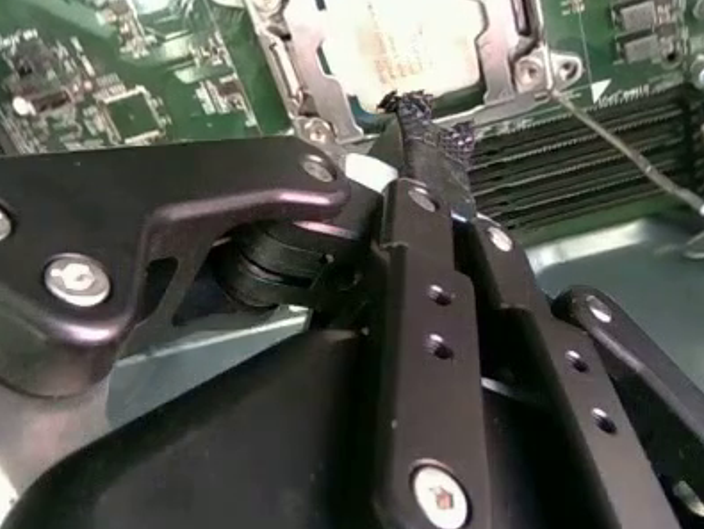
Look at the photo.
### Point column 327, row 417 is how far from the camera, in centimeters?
7.6 centimeters

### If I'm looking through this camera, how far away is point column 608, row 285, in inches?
9.3 inches

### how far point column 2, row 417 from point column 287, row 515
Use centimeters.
2.9 centimeters

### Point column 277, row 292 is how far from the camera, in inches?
4.4 inches

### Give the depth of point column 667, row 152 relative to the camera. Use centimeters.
23.0 centimeters

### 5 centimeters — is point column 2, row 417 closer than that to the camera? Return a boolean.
false

